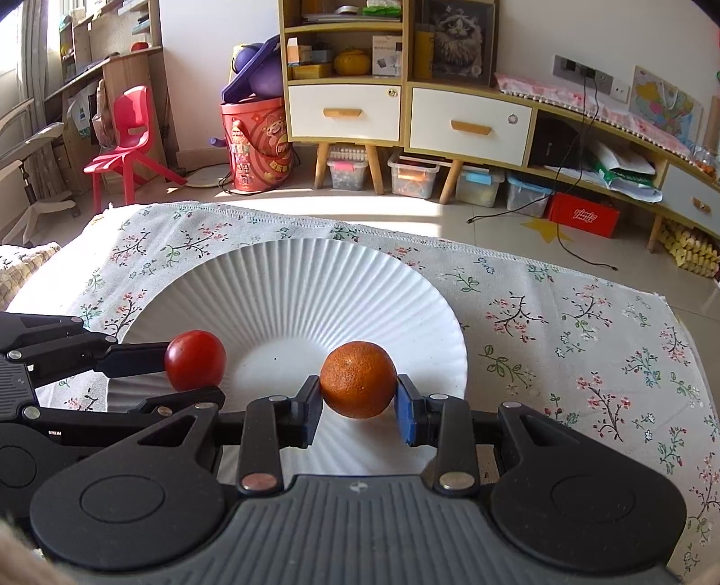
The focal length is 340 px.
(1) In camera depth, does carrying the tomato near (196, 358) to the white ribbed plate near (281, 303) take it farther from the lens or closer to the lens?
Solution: farther
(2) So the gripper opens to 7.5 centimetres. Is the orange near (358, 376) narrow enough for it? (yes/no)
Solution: yes
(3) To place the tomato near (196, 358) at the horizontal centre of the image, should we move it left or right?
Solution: right
